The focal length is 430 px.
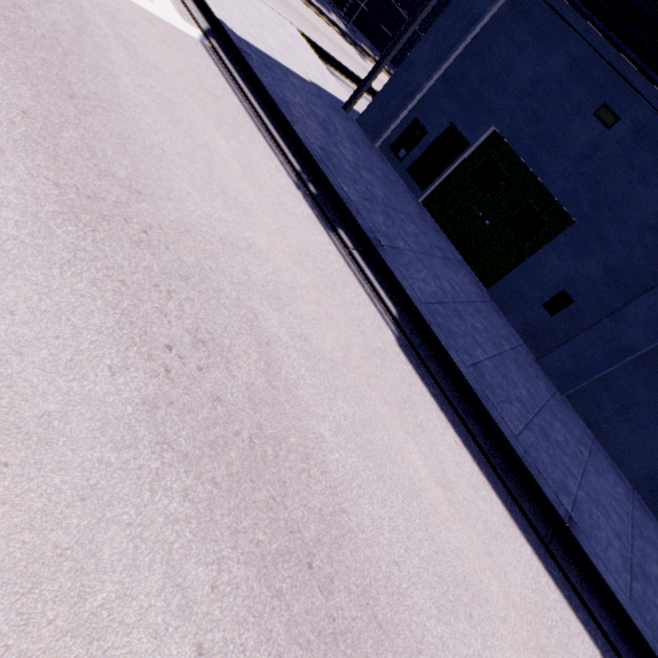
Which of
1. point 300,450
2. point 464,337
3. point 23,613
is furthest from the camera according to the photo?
point 464,337

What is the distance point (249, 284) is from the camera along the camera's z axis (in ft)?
15.2

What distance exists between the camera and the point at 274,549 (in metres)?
2.96

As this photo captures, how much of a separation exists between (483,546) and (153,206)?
4.95m

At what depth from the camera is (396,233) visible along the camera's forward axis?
326 inches

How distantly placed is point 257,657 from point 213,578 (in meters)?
0.51

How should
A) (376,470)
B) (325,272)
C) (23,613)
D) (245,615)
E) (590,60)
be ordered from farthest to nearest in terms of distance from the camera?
(590,60) → (325,272) → (376,470) → (245,615) → (23,613)

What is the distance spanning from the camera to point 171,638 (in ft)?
7.46

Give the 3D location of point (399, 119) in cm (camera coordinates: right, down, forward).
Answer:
(187, -550, 1133)

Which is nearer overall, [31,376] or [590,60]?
[31,376]

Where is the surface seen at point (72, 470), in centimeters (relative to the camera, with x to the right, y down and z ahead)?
(-144, 80, 248)

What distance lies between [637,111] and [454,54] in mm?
4341

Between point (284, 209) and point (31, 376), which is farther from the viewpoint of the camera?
point (284, 209)

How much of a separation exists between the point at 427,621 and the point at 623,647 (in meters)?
3.60

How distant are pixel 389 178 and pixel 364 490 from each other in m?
8.61

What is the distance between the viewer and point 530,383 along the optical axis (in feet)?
27.1

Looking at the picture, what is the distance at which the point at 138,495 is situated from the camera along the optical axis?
2.61 m

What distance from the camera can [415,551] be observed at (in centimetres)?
381

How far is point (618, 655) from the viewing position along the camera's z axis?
4.91m

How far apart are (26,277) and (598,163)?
10.1 m

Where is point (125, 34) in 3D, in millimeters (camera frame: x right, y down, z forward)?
(-2854, -4143, 6294)

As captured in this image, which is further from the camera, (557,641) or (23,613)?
(557,641)

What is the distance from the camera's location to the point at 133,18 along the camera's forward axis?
22.4 feet
